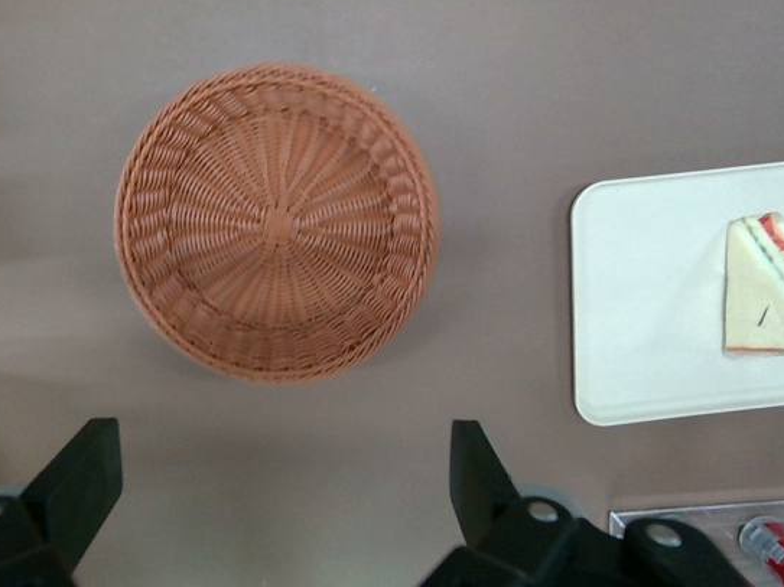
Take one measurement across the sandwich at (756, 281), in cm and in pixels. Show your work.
Real span ~ 13.8 cm
Opposite edges: (756, 215), (756, 351)
Span in pixels = 351 - 215 = 136 px
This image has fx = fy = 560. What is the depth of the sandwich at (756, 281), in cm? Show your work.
Depth = focal length * real span / span in pixels = 560 * 13.8 / 136 = 56.8 cm
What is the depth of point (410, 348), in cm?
59.1
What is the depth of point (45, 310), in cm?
57.4
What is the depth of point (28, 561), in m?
0.085
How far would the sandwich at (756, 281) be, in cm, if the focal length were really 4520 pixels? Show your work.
Depth = focal length * real span / span in pixels = 4520 * 13.8 / 136 = 458.6 cm
